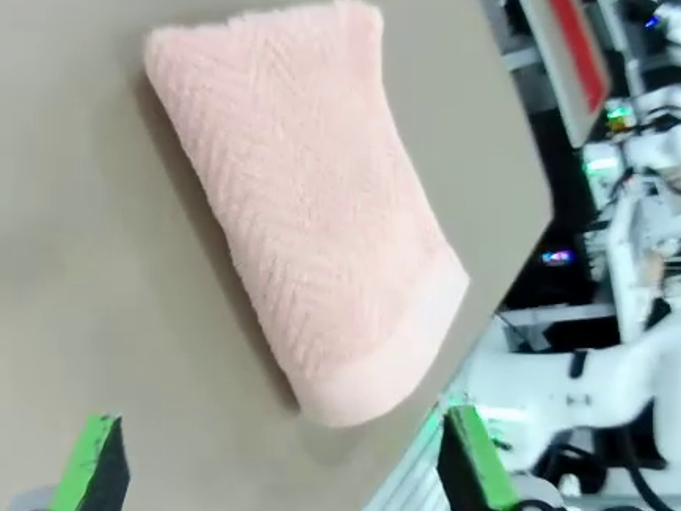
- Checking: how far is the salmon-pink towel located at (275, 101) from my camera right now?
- 31.2 centimetres.
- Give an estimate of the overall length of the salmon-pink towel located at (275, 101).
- 25.3 centimetres.
